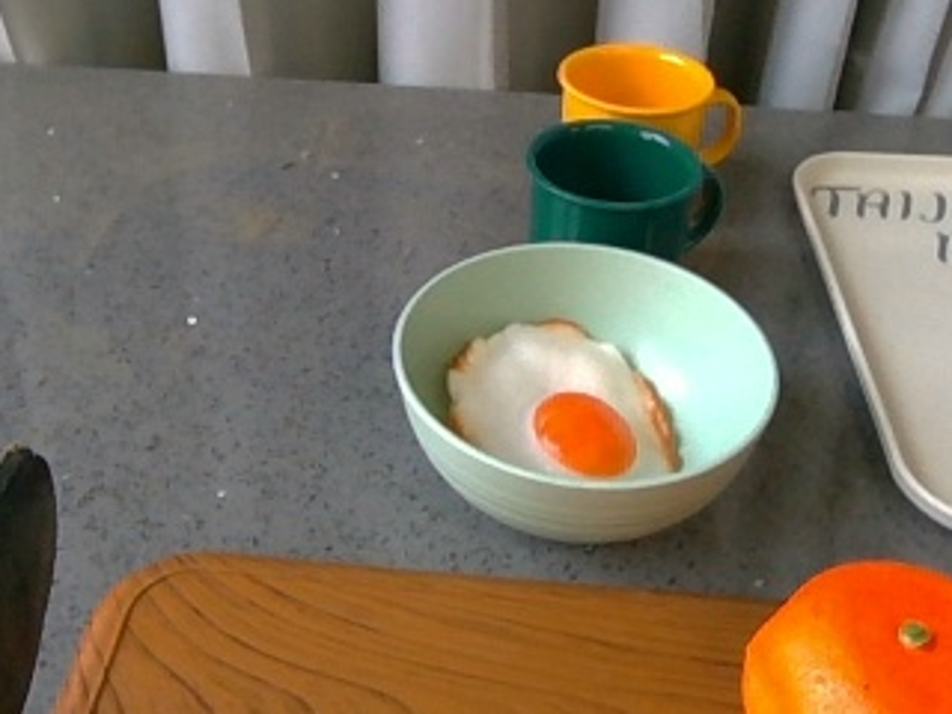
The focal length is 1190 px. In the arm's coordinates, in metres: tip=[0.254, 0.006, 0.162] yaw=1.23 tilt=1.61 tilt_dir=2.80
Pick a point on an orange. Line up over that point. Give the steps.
Orange: pixel (888, 685)
Spot straight below the gripper: below the picture
Error right in the picture ≈ 0.107 m
Error up in the picture ≈ 0.119 m
Picture right, in the arm's axes = (cos(yaw), sin(yaw)) = (cos(1.23), sin(1.23)) = (0.334, 0.942)
Picture up, in the arm's axes = (-sin(yaw), cos(yaw)) = (-0.942, 0.334)
Move = error right × picture right + error up × picture up = 0.107 × (0.334, 0.942) + 0.119 × (-0.942, 0.334) = (-0.076, 0.141) m
New position = tip + move = (0.254, 0.006) + (-0.076, 0.141) = (0.178, 0.147) m
Distance to move = √((-0.076)² + 0.141²) = 0.160 m
Lined up before moving (within 0.02 m)? 0.160 ≥ 0.02, so no
